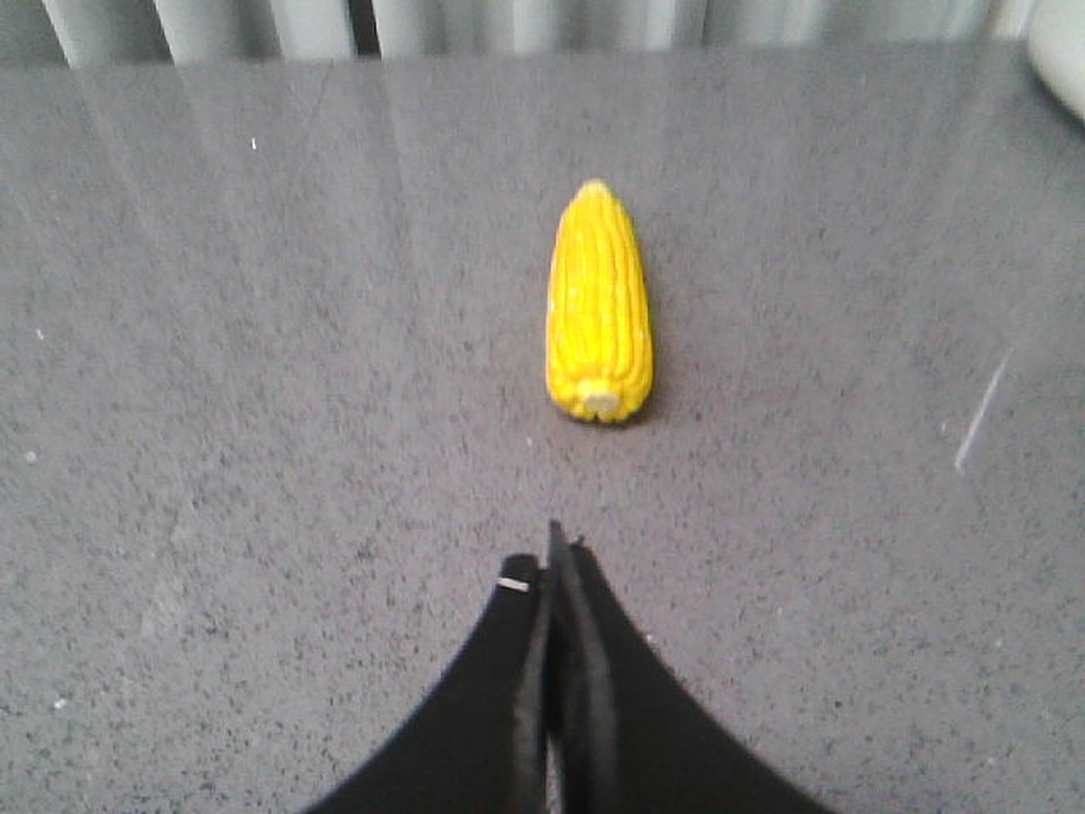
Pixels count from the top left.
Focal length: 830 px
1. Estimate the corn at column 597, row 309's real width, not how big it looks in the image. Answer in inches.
Around 1.9 inches across.
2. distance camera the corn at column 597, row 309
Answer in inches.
It's 15.6 inches away.
